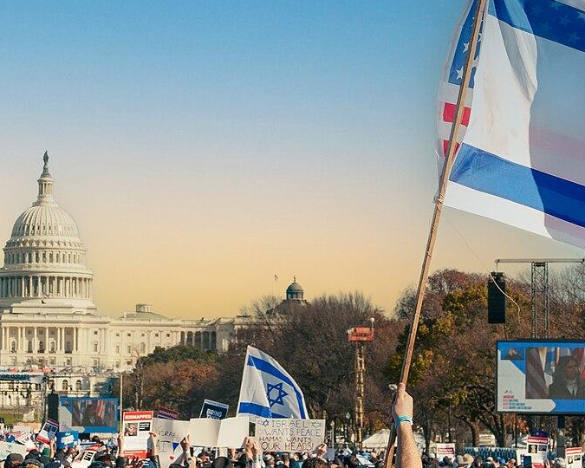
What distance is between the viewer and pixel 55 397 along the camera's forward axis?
169ft

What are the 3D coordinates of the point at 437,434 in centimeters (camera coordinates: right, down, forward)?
(725, 1005, 7193)

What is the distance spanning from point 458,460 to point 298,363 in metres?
47.8

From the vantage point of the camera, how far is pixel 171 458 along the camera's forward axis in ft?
73.1

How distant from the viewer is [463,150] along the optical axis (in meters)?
9.44

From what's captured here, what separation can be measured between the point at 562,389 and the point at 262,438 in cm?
1627

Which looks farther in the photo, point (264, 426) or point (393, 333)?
point (393, 333)

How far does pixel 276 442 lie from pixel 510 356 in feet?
52.0

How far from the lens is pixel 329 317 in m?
72.5

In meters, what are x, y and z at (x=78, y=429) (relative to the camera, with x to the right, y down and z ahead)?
(-6.33, 5.78, 42.73)

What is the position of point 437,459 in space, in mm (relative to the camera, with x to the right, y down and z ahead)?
(2720, 4243, 26967)

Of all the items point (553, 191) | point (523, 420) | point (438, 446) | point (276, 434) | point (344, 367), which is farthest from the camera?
point (344, 367)

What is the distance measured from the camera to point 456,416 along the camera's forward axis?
59.8 meters

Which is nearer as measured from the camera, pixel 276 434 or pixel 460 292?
pixel 276 434

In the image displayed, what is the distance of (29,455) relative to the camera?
21.6 metres

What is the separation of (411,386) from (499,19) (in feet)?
157

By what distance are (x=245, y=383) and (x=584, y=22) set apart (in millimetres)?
11363

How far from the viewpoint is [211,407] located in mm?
23161

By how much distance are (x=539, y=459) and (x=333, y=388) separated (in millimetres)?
43620

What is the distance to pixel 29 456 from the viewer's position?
68.4 ft

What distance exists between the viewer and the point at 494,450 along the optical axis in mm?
37266

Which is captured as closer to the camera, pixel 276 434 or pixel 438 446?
pixel 276 434

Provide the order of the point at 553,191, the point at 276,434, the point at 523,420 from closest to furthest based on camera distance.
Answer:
the point at 553,191 → the point at 276,434 → the point at 523,420
